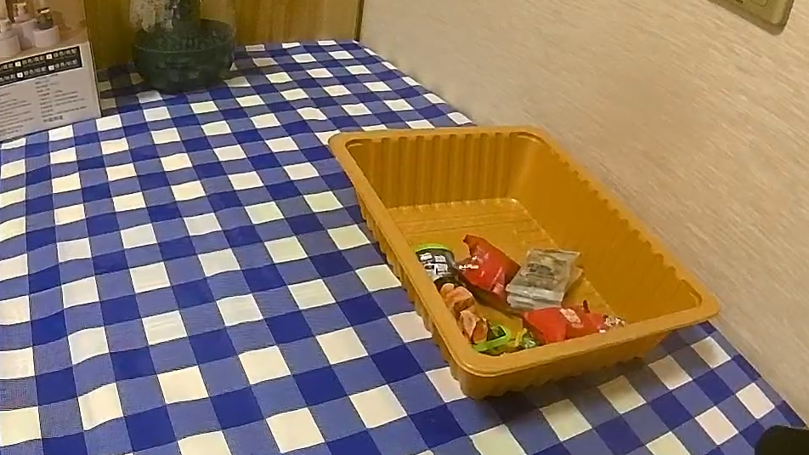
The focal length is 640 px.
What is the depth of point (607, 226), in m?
0.48
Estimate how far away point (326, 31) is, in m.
0.86
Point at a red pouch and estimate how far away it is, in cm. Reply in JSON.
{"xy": [487, 271], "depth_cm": 45.1}
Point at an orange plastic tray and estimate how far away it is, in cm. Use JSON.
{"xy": [511, 186], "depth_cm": 57.8}
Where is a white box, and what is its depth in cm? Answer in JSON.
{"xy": [24, 18], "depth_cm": 54.3}
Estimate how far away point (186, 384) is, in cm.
39.3
